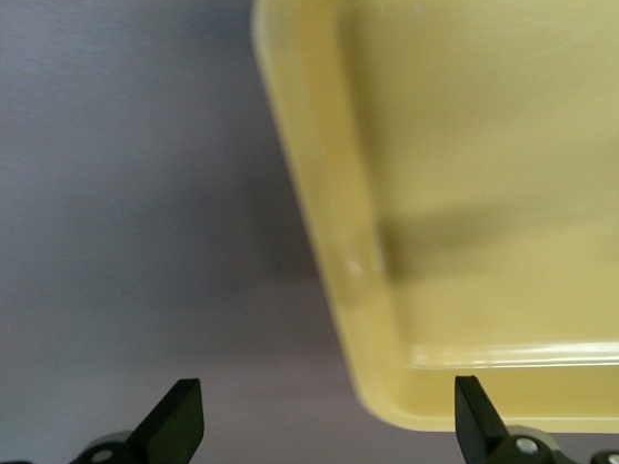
**Question:** Estimate how far the yellow tray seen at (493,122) sits to the left or right of the gripper tips. (in centimeters)
**Answer:** 7.1 centimetres right

**Question:** How far away from the viewer does the yellow tray sit? (in centimeters)
**Answer:** 18.7 centimetres

**Question:** Per the end effector's camera, does it need to go up or down to point at the yellow tray?
**Answer:** up

